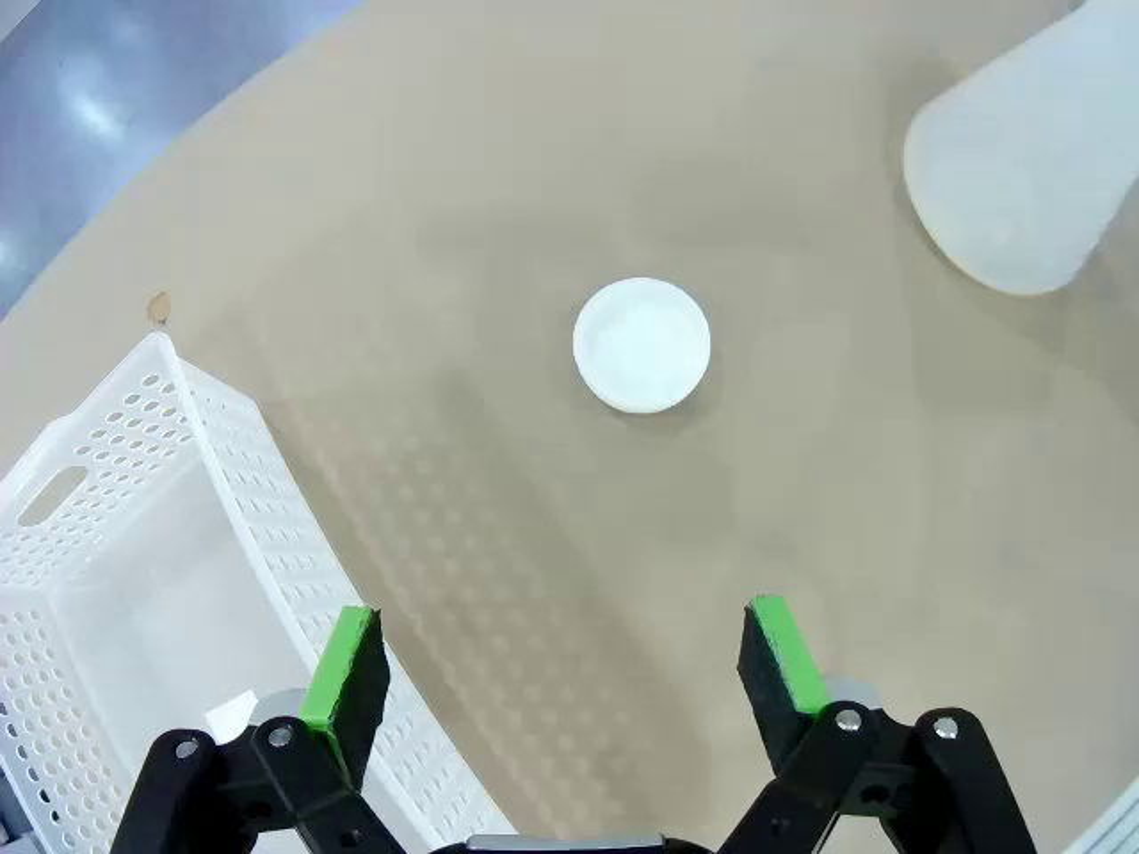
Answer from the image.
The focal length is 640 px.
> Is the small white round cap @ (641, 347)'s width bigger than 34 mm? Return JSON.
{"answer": true}
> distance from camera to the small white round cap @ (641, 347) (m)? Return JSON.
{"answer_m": 0.25}
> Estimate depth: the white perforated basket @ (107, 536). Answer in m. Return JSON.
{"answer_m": 0.27}
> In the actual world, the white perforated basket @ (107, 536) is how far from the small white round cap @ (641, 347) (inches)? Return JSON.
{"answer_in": 11}
